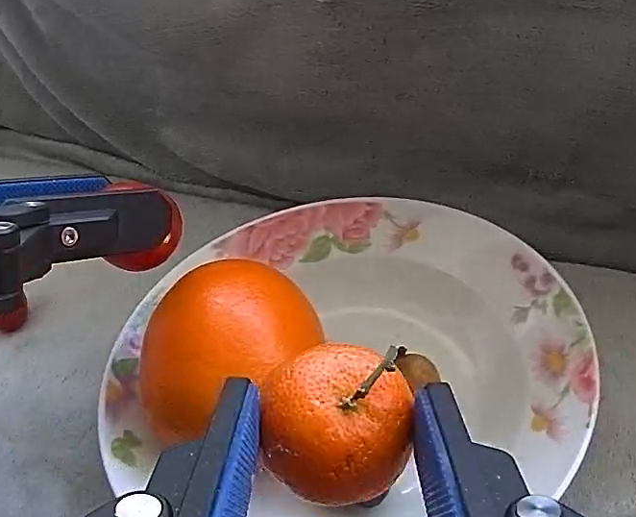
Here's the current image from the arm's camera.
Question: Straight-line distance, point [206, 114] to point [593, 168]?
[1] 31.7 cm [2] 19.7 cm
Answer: [2]

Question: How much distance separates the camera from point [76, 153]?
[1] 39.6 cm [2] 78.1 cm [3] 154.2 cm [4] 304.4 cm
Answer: [1]

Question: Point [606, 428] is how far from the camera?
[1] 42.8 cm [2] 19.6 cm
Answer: [2]

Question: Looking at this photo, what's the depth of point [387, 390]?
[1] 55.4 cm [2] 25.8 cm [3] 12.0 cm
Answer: [3]

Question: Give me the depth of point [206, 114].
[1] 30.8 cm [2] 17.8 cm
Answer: [1]

